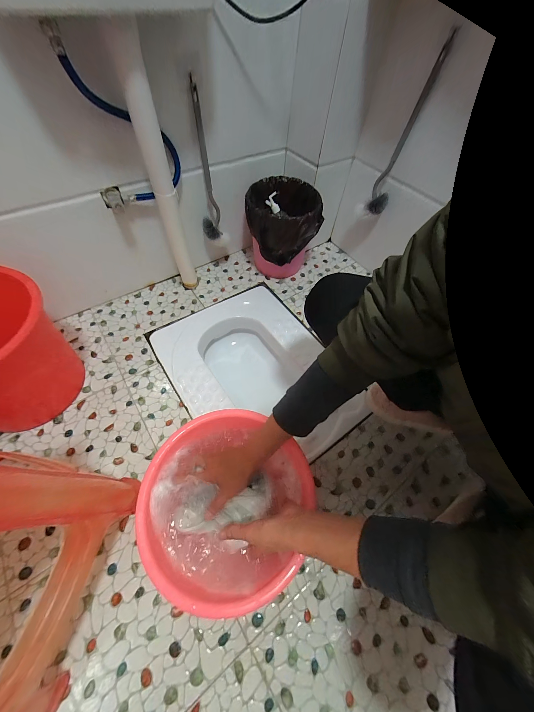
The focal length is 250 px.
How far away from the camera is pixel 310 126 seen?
0.851 m

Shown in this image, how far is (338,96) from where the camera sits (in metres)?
0.642

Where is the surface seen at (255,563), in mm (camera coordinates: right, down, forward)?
(-20, 350, 423)

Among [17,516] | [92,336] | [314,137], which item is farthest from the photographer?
[314,137]

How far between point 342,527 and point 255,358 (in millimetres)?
601

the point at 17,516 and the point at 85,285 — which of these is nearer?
the point at 17,516

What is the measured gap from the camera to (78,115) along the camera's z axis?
47.7 cm

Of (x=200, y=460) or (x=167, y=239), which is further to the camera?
(x=167, y=239)

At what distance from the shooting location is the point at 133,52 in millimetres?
434

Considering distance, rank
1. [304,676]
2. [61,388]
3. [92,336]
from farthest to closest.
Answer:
[92,336], [61,388], [304,676]

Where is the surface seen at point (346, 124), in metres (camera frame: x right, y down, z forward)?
(0.229, -0.663, 0.717)

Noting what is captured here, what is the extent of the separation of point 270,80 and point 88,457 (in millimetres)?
1105

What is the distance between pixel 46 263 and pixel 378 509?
39.13 inches

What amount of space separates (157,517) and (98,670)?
0.227 meters

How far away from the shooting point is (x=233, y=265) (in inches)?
37.68

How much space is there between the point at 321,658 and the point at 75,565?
0.426 metres

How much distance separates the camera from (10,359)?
436mm

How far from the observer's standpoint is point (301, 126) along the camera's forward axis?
2.741 feet

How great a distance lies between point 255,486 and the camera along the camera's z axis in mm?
499

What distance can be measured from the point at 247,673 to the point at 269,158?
4.020 feet

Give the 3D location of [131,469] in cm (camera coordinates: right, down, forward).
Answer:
(-30.1, 25.2, 55.7)

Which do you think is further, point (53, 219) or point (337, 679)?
point (53, 219)

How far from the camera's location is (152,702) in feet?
1.258
